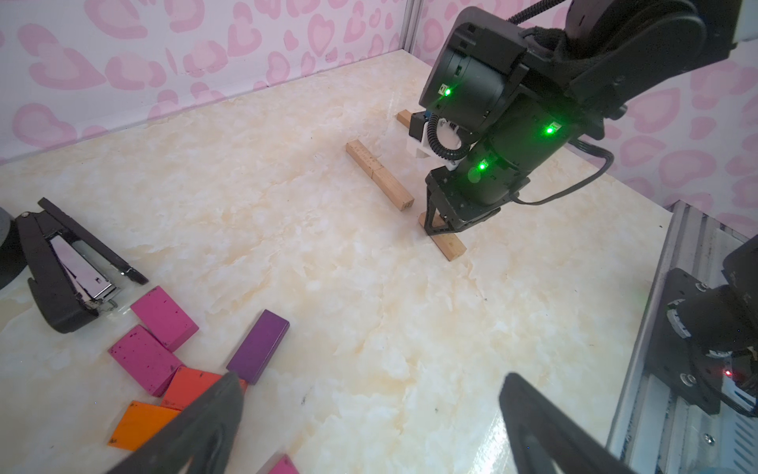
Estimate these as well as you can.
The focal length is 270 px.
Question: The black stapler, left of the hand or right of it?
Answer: left

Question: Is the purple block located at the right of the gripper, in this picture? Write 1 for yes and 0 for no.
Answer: 0

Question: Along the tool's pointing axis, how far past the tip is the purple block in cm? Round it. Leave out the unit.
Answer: 12

